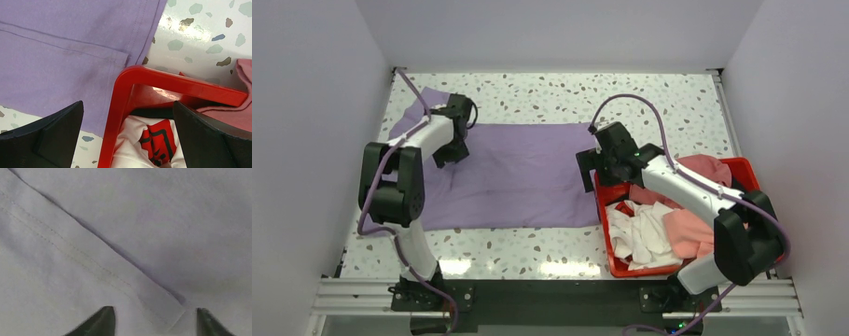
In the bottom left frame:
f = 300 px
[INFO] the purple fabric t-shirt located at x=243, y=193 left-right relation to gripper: right
